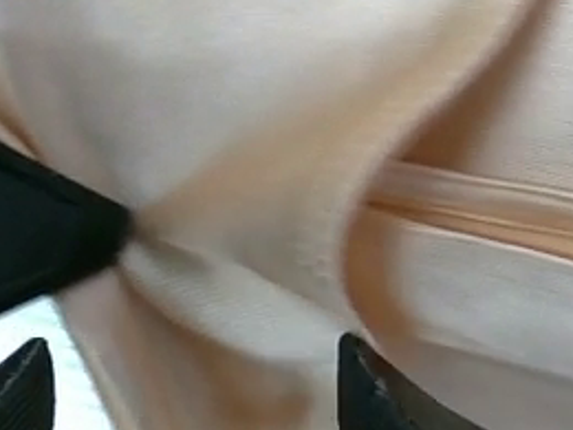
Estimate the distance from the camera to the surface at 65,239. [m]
0.164 m.
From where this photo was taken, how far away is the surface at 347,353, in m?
0.146 m.
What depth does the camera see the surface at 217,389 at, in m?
0.177 m.
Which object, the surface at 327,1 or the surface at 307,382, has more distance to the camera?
The surface at 307,382.
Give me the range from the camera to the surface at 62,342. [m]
0.212 m.
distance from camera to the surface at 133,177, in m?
0.173 m.
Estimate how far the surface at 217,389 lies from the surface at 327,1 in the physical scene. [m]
0.081 m.
